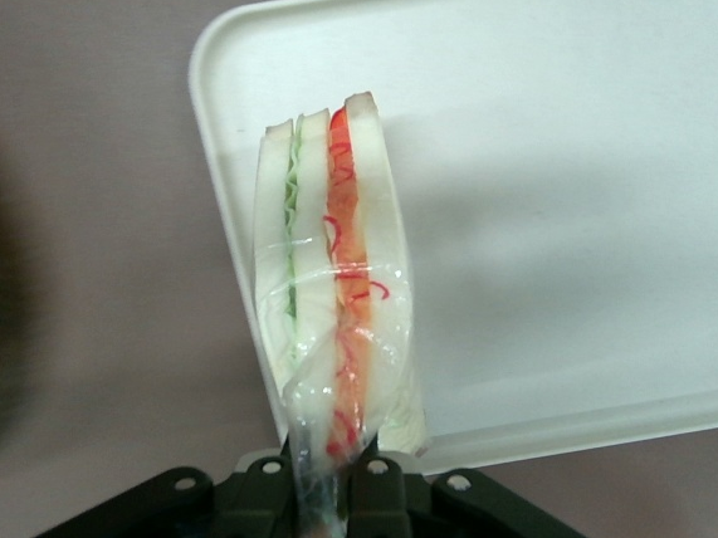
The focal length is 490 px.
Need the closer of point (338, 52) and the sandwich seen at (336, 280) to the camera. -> The sandwich seen at (336, 280) is closest.
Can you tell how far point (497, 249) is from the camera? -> Close to 26.4 cm.
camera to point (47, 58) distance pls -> Around 23.7 cm.
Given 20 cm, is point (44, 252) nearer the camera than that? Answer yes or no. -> no
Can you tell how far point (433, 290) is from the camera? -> About 27.1 cm.
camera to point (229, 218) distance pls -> 24.8 cm from the camera.
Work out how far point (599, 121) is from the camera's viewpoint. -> 24.5 cm or so.
